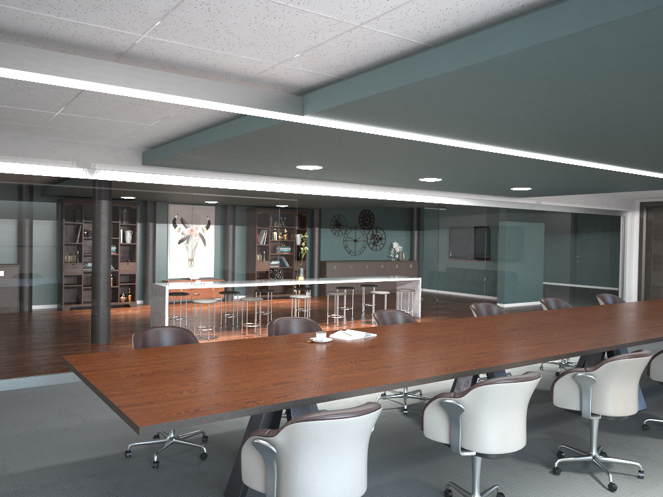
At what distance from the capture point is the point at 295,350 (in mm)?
3367

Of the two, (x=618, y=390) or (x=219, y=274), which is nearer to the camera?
(x=618, y=390)

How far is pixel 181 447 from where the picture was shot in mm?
3722

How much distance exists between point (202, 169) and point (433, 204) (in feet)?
11.3

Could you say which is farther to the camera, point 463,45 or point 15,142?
point 15,142

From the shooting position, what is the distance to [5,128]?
457 cm

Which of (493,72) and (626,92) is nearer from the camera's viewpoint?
(493,72)

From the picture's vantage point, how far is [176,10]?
2118mm

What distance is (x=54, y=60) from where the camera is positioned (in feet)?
8.01

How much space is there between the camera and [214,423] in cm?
421

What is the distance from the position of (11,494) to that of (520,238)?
25.3ft

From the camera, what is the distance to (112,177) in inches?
215

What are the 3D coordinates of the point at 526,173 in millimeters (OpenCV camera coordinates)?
(1896, -732, 5595)

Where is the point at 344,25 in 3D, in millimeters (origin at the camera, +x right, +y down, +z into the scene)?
(52, -865, 2230)

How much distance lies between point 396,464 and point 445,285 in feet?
15.8

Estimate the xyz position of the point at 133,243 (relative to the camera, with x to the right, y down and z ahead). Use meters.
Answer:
(-1.92, -0.05, 5.60)

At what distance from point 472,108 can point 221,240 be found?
3.78m

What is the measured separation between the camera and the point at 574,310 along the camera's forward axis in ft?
18.3

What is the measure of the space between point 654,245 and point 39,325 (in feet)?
33.3

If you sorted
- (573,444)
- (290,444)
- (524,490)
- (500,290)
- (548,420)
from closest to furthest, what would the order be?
(290,444)
(524,490)
(573,444)
(548,420)
(500,290)

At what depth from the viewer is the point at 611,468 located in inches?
137

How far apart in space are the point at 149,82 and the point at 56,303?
3.29m

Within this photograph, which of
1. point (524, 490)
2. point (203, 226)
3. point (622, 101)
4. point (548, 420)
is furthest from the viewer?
point (203, 226)
